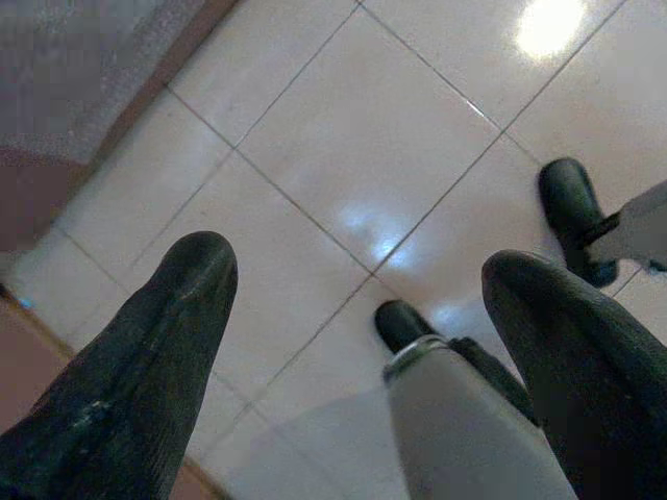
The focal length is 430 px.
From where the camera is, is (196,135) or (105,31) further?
(196,135)

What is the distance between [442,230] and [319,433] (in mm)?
372

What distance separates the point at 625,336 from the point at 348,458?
683mm

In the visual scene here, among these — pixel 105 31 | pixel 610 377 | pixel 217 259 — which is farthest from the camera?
pixel 105 31

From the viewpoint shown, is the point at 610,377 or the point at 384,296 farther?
the point at 384,296

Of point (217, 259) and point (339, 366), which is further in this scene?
point (339, 366)

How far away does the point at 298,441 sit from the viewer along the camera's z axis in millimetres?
674

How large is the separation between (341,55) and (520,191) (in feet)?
1.092

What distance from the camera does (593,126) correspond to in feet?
1.978

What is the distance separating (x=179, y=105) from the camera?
0.651 metres

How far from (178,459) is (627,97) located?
2.395 ft

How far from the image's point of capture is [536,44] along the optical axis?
602mm

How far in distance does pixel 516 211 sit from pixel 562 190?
6.9 centimetres

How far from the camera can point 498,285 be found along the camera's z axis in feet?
0.319

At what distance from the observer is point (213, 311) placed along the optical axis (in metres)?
0.087

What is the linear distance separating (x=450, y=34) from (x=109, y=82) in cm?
46.5

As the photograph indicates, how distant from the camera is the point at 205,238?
0.325ft

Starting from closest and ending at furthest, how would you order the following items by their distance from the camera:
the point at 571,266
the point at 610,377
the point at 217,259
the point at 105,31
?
the point at 610,377 < the point at 217,259 < the point at 105,31 < the point at 571,266

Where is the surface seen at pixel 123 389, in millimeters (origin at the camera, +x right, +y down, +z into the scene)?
(-29, 19, 58)

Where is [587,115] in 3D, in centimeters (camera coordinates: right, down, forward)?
(36.2, -19.4, 60.2)

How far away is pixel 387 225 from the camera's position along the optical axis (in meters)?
0.640

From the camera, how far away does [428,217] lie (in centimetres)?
63.2

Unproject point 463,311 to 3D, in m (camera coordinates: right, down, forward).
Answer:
(0.192, 0.093, 0.636)
